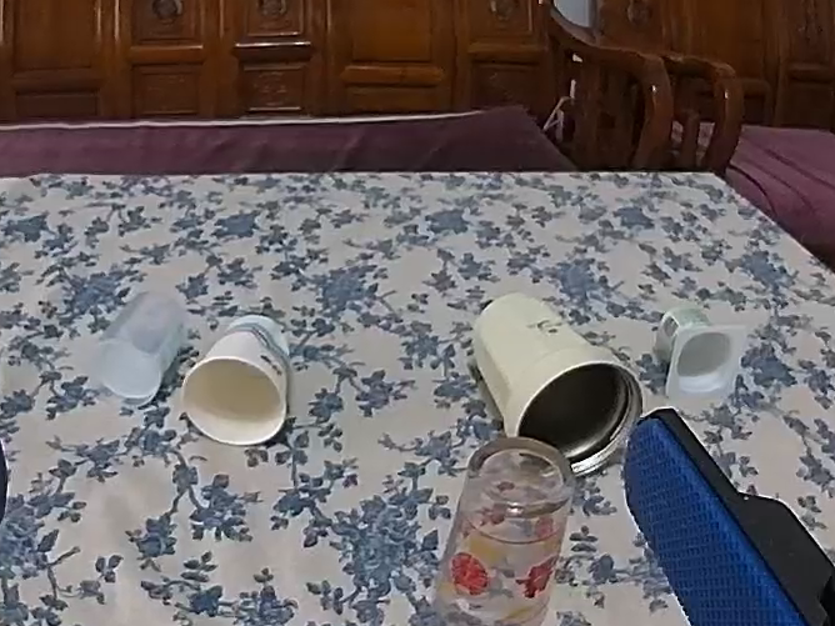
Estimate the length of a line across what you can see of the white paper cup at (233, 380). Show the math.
Actual span ≈ 7.1 cm
Edge pixels: (184, 380), (289, 380)
Apparent span = 289 − 184 = 105 px
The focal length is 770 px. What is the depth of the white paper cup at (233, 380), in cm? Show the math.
Distance = focal length × actual span ÷ apparent span = 770 × 7.1 ÷ 105 = 52.1 cm
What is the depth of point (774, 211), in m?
1.10
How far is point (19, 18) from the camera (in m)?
1.56
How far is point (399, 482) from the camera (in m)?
0.48
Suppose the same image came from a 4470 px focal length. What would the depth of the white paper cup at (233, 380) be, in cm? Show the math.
Distance = focal length × actual span ÷ apparent span = 4470 × 7.1 ÷ 105 = 302.3 cm
